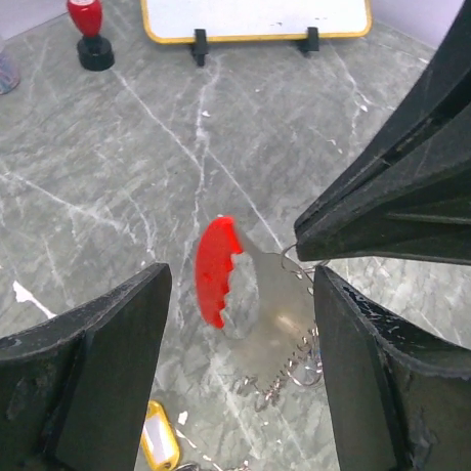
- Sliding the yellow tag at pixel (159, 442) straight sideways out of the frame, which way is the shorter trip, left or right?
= left
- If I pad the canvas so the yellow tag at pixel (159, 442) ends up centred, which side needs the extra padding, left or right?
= left
